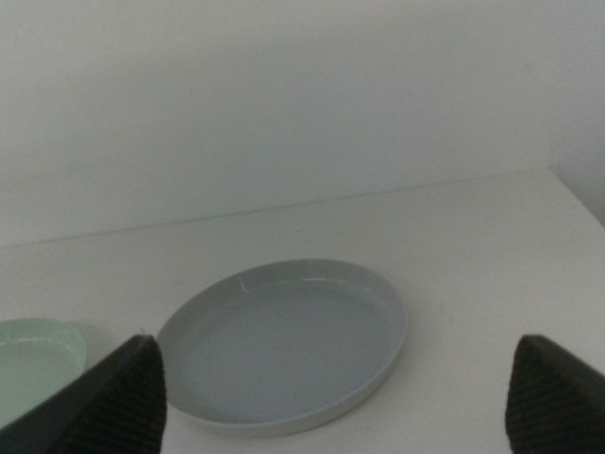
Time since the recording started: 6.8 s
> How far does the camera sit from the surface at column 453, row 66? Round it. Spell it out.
Twenty-three inches.
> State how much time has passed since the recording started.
6.8 seconds have passed since the recording started.
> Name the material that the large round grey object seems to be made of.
Smooth plastic, it seems
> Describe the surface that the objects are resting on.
The objects are resting on a plain white surface with a pale wall behind it.
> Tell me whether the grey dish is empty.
Yes, it's empty.
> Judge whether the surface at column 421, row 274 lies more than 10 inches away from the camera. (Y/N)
Y.
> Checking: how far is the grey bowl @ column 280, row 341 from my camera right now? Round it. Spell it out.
Seventeen inches.
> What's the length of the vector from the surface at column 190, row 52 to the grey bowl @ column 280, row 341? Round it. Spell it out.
Thirteen inches.
